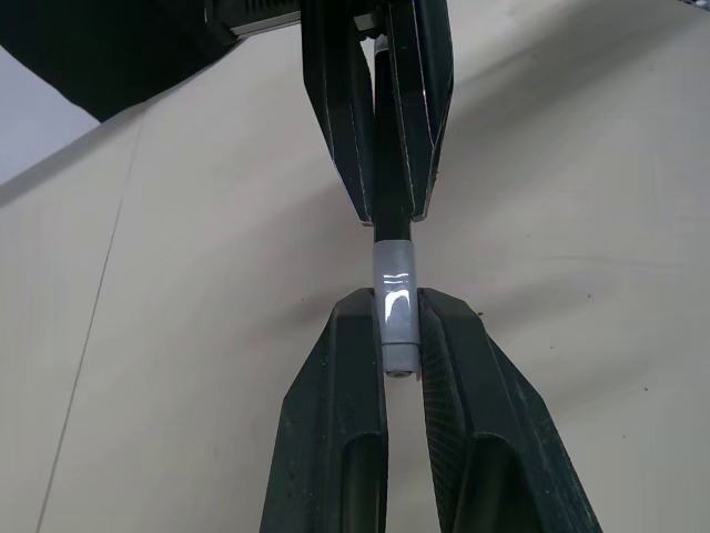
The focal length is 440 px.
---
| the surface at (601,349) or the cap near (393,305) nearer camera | cap near (393,305) |
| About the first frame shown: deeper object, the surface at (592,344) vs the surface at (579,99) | surface at (579,99) |
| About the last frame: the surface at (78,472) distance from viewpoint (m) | 0.220 |
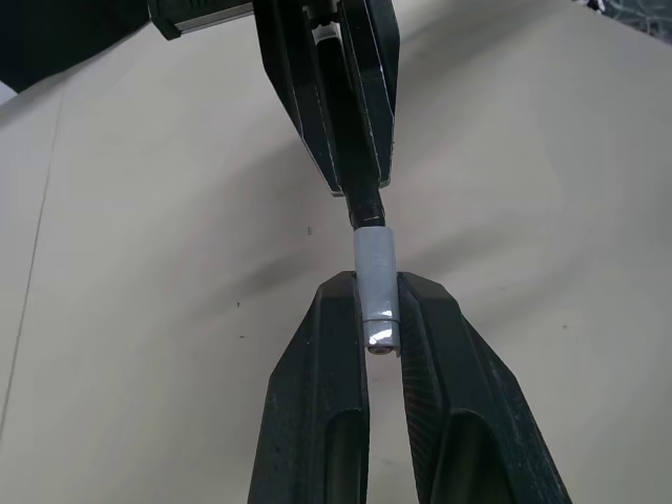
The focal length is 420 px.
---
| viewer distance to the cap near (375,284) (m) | 0.092 |
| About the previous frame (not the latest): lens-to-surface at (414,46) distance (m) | 0.097 |
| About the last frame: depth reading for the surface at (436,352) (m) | 0.067 |
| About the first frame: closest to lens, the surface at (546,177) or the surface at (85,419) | surface at (546,177) |
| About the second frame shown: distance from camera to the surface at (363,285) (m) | 0.093 |
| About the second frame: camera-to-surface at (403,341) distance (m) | 0.085 |
